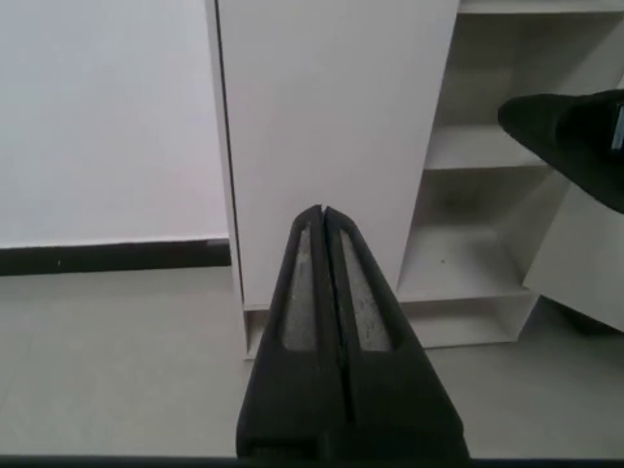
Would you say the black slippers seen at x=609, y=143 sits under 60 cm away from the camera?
yes
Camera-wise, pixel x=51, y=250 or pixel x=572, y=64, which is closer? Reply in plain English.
Of pixel x=51, y=250 and pixel x=572, y=64, nearest the camera position is pixel x=572, y=64.
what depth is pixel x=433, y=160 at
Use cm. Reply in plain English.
In this image, the depth of pixel x=433, y=160 is roughly 55.0 cm.
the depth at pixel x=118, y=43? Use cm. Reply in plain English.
In this image, the depth of pixel x=118, y=43 is roughly 56.2 cm.
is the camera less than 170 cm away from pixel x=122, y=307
yes
